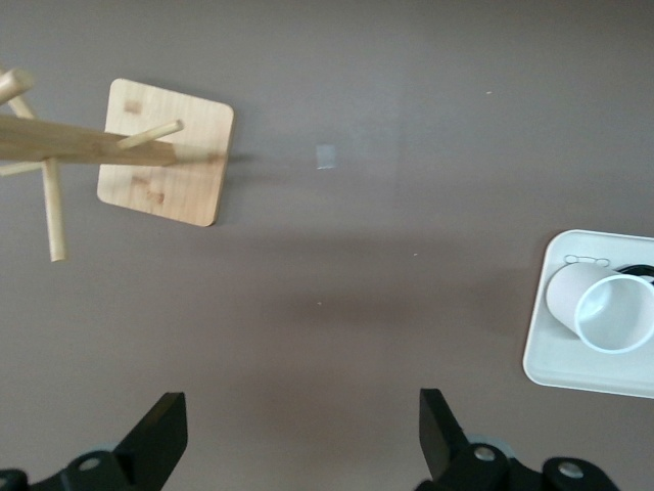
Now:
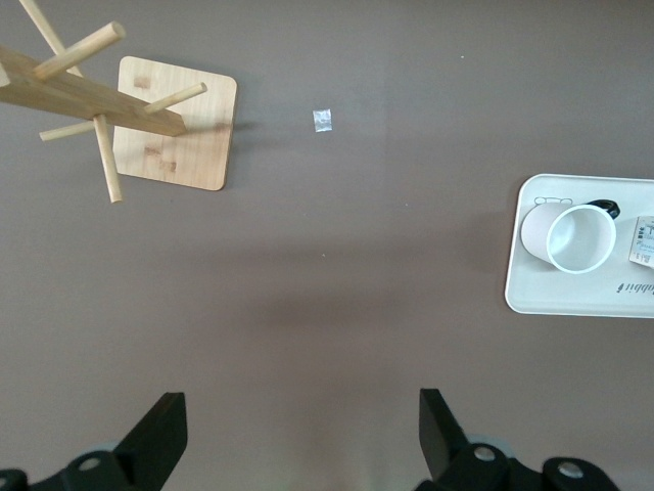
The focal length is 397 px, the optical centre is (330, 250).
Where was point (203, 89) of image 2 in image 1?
[180, 127]
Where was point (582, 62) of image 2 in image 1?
[632, 105]
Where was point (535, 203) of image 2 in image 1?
[566, 261]
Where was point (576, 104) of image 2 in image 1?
[621, 152]
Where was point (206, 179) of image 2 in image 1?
[196, 214]
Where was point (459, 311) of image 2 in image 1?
[469, 376]
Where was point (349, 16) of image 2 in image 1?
[362, 43]
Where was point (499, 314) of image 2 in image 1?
[514, 381]
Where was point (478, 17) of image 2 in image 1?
[510, 49]
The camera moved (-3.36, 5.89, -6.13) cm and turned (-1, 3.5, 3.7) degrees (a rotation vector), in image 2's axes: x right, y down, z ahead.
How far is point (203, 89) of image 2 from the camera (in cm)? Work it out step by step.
Match in image 1: (180, 127)
Lens distortion: small
Without the rotation = (180, 127) rotated by (1, -3.5, -3.7) degrees = (142, 127)
Parallax in x = 142 - 203 = -61 px
Pixels from centre = 142 - 330 = -188 px
Depth = (focal length * move right - pixels from centre * move ahead) / parallax = (397 * (-3.36) - (-188) * (-6.13)) / (-61) = (-1333.92 - 1152.44) / (-61) = -2486.36 / (-61) = 40.8 cm
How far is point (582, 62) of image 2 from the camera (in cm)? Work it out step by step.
Match in image 1: (632, 105)
Lens distortion: small
Without the rotation = (632, 105) rotated by (1, -3.5, -3.7) degrees = (588, 86)
Parallax in y = 86 - 62 = 24 px
Pixels from centre = 86 - 250 = -164 px
Depth = (focal length * move down - pixels from centre * move ahead) / parallax = (397 * 5.89 - (-164) * (-6.13)) / 24 = (2338.33 - 1005.32) / 24 = 1333.01 / 24 = 55.5 cm
